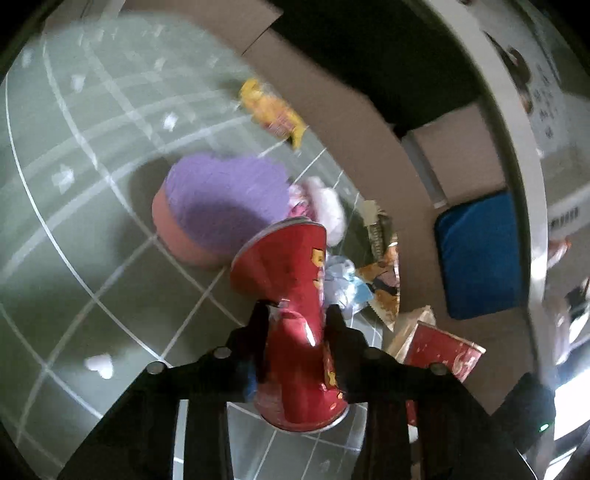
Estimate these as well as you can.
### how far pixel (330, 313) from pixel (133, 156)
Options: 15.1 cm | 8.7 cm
15.1 cm

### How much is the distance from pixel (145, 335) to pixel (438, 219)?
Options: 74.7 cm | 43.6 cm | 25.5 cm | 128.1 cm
43.6 cm

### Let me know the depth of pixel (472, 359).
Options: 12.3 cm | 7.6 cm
12.3 cm

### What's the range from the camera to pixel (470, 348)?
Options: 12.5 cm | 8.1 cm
12.5 cm

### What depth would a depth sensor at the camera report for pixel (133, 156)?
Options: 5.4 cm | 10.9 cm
10.9 cm

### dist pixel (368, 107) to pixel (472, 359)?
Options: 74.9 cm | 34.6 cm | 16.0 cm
34.6 cm

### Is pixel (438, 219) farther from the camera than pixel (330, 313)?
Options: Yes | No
Yes

